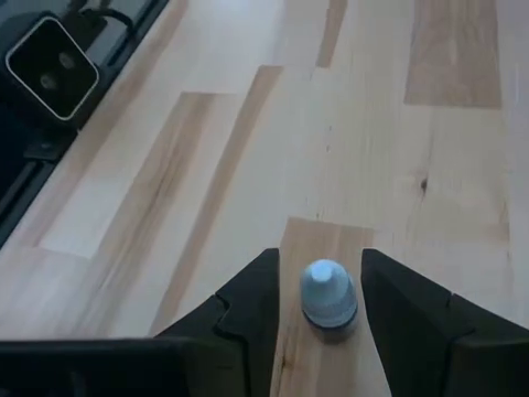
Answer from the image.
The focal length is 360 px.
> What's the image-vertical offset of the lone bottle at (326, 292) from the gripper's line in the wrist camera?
down by 0.3 cm
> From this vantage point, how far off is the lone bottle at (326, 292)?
9.9 cm
